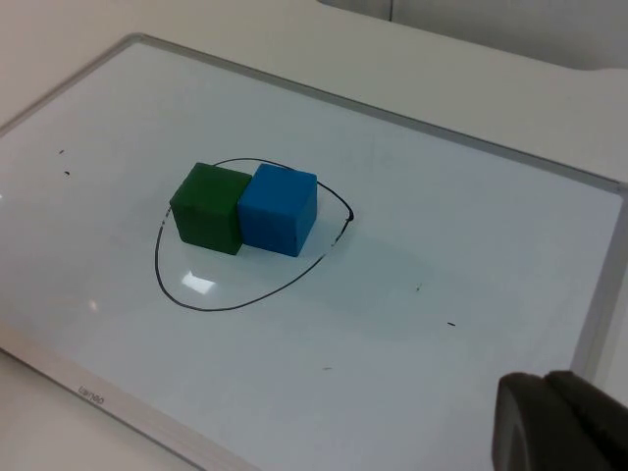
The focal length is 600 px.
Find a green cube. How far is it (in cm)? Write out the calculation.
Pixel: (203, 205)
Endpoints: (200, 246), (218, 167)
Size in pixels = √((218 - 200)² + (246 - 167)²) = 81 px
Real size ≈ 6.6 cm
Depth = focal length · real size / size in pixels = 600 · 6.6 / 81 = 48.9 cm
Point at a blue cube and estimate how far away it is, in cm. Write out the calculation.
Pixel: (278, 201)
Endpoints: (267, 249), (286, 168)
Size in pixels = √((286 - 267)² + (249 - 168)²) = 83 px
Real size ≈ 6.8 cm
Depth = focal length · real size / size in pixels = 600 · 6.8 / 83 = 49.2 cm
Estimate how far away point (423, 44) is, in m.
0.71
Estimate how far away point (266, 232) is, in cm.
47.2
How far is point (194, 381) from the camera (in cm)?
42.0
